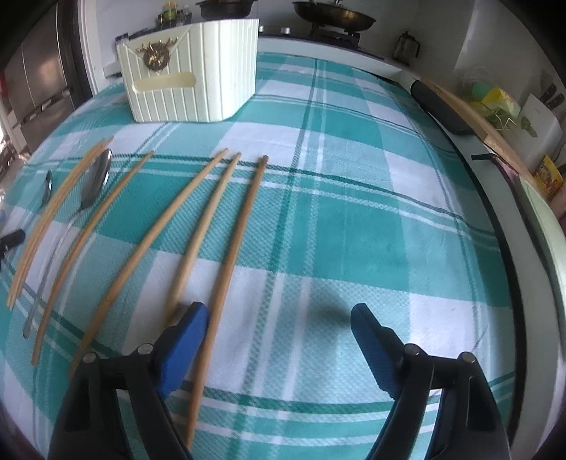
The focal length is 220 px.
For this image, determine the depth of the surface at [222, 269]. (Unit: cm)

13.1 cm

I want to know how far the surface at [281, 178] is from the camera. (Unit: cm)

17.5 cm

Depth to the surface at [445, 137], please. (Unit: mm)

290 mm

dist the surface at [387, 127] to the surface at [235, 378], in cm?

33.9 cm

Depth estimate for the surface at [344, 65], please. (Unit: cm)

43.7 cm

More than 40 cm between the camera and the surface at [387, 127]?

no

